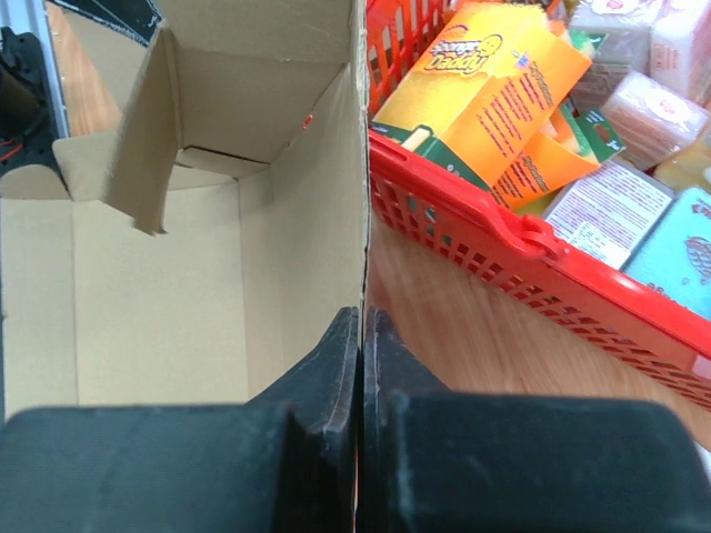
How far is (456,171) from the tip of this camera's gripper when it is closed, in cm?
18.3

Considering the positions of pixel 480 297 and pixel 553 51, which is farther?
pixel 480 297

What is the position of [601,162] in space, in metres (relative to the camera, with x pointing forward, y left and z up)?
(0.352, -0.184, 0.078)

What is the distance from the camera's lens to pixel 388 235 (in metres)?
0.47

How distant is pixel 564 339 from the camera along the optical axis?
1.455 ft

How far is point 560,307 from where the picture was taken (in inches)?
14.28

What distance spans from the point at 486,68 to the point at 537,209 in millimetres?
141

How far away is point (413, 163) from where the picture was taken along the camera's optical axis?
0.23m

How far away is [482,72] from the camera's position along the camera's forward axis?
0.28m

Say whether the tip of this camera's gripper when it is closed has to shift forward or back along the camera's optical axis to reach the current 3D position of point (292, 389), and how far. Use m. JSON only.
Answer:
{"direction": "back", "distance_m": 0.065}

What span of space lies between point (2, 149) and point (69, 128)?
6.9cm

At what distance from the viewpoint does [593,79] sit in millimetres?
394

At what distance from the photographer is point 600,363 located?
0.44m

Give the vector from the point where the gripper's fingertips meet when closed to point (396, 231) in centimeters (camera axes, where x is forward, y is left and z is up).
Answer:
(32.2, -4.5, 5.2)

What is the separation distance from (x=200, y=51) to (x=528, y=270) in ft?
0.74

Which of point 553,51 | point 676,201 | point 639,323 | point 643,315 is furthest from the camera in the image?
point 676,201

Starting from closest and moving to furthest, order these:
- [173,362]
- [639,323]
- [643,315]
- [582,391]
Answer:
[643,315] → [639,323] → [173,362] → [582,391]

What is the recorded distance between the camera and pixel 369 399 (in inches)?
3.20

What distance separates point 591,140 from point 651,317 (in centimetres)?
20.4

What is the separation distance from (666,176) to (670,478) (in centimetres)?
44.8

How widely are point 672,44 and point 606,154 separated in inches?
3.57

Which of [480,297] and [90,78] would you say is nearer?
[480,297]

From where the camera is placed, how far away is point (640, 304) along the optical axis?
0.717ft

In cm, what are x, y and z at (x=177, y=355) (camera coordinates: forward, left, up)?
(40.1, 14.9, -7.5)

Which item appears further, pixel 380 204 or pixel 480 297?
pixel 480 297

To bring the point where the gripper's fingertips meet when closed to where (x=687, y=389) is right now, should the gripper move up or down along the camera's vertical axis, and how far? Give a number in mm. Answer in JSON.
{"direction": "down", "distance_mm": 80}

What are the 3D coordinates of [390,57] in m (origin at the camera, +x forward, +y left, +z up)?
(0.309, -0.023, 0.137)
